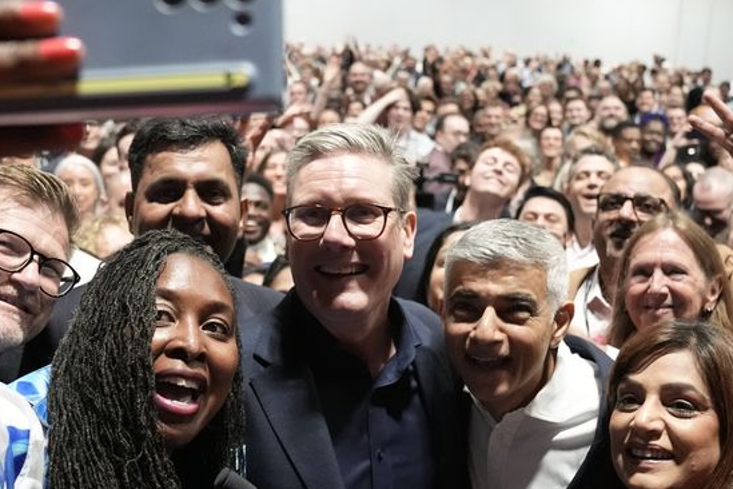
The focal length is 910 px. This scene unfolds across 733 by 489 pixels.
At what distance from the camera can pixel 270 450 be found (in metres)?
1.88

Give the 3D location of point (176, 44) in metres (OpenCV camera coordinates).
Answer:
(-0.12, -0.12, 0.57)

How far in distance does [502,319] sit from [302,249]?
0.47 metres

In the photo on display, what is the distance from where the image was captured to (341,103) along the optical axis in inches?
409

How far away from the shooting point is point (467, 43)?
63.5 feet

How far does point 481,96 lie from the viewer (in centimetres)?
1056

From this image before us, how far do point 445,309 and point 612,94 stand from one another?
10.0 m

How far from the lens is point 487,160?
4534mm

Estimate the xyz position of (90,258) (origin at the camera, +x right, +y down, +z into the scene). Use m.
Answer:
(-0.91, 0.05, 2.99)

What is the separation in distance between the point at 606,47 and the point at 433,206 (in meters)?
14.8

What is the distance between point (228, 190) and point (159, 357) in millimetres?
1121

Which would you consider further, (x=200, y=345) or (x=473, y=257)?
(x=473, y=257)

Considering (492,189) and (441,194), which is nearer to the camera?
(492,189)

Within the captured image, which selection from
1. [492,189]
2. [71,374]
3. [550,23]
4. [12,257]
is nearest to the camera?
[71,374]

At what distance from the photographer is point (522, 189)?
5261 millimetres

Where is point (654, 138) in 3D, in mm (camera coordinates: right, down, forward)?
(2318, -846, 7527)

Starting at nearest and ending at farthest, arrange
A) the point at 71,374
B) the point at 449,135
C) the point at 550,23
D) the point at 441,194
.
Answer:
1. the point at 71,374
2. the point at 441,194
3. the point at 449,135
4. the point at 550,23

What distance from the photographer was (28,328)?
191cm

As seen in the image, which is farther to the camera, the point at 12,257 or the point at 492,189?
the point at 492,189

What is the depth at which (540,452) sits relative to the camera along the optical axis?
2002mm

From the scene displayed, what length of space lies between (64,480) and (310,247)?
0.92 metres

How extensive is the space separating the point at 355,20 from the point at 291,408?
1797 centimetres

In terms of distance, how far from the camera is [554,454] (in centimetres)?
200
